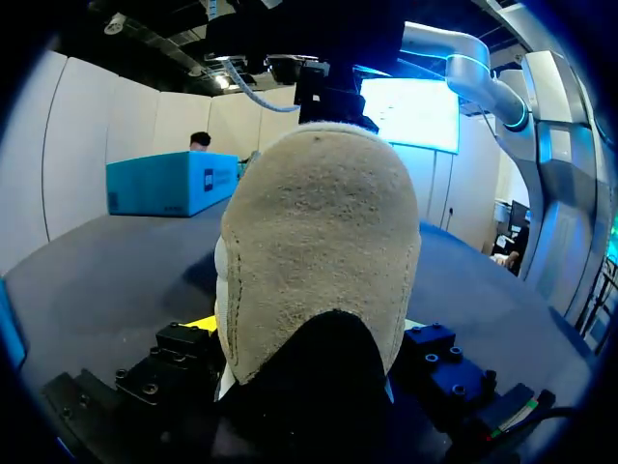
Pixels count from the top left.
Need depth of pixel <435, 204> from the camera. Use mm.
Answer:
2066 millimetres
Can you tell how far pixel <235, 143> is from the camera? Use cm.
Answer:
232.0 centimetres
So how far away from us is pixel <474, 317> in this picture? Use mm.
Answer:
145 millimetres
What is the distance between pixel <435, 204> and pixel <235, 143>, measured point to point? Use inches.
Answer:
102.5 inches
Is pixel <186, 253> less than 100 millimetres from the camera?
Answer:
No
